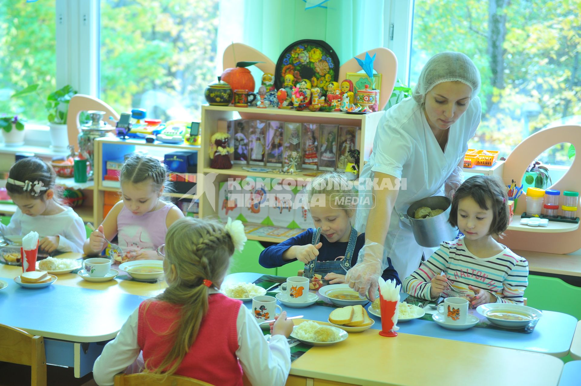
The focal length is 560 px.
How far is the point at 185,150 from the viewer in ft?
9.73

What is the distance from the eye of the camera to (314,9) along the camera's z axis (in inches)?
112

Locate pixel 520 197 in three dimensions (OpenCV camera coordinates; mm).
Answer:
(1142, 24, 2771)

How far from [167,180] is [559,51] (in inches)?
78.3

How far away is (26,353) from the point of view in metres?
1.35

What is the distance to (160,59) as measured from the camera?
3.52 meters

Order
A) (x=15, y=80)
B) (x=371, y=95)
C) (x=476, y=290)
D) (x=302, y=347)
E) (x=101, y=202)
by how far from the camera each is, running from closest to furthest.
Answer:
(x=302, y=347), (x=476, y=290), (x=371, y=95), (x=101, y=202), (x=15, y=80)

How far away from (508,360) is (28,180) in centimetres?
185

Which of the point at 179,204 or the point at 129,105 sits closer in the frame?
the point at 179,204

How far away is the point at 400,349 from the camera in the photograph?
1.34 meters

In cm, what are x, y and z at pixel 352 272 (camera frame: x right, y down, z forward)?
(18, 23, 162)

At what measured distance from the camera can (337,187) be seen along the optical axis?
6.37 feet

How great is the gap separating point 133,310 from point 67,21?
2723mm

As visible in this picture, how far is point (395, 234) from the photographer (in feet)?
6.78

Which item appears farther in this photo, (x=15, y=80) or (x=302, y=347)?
(x=15, y=80)

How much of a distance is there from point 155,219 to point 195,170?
28.9 inches

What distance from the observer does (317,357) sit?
1290 mm

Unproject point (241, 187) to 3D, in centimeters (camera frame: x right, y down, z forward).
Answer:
(-27, -3, 311)

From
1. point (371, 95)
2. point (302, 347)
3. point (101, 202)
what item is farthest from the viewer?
point (101, 202)

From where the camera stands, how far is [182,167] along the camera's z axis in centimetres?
289

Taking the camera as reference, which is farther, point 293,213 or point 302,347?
point 293,213

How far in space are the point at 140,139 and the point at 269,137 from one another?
2.34 feet

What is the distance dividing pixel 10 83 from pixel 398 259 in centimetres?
305
